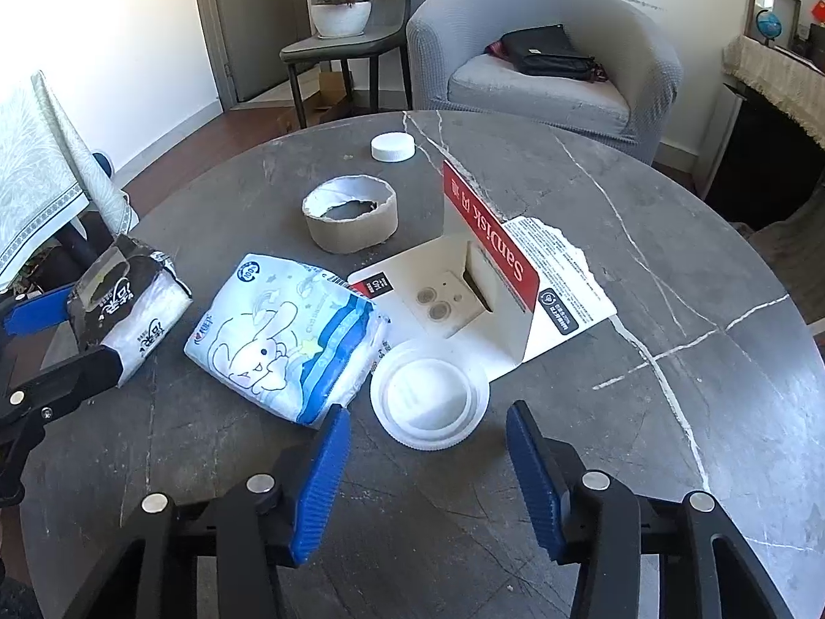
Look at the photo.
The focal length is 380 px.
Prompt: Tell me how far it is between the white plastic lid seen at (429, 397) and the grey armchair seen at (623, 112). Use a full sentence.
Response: Measured in 3D, the distance from the white plastic lid seen at (429, 397) to the grey armchair seen at (623, 112) is 958 millimeters.

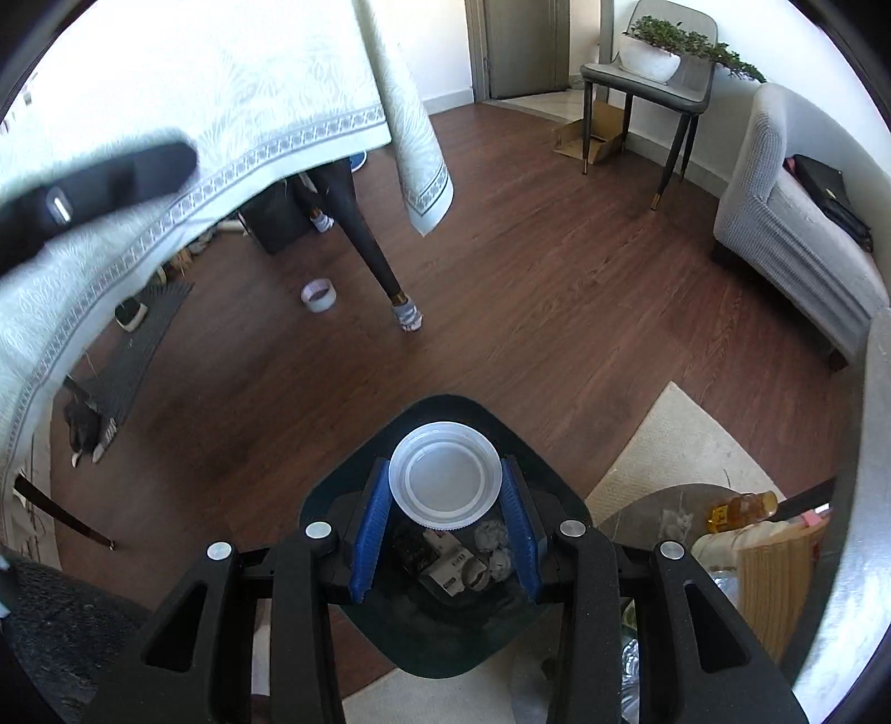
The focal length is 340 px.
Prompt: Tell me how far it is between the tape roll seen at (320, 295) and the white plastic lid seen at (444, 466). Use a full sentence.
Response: Measured in 3D, the distance from the tape roll seen at (320, 295) to the white plastic lid seen at (444, 466) is 771 millimeters.

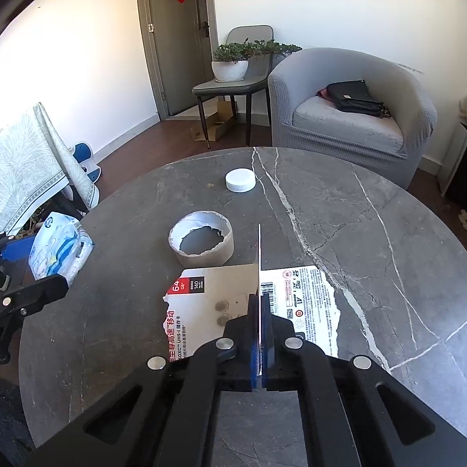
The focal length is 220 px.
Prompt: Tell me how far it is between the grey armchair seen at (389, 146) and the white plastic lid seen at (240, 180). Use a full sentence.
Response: Measured in 3D, the distance from the grey armchair seen at (389, 146) to the white plastic lid seen at (240, 180) is 806 millimeters.

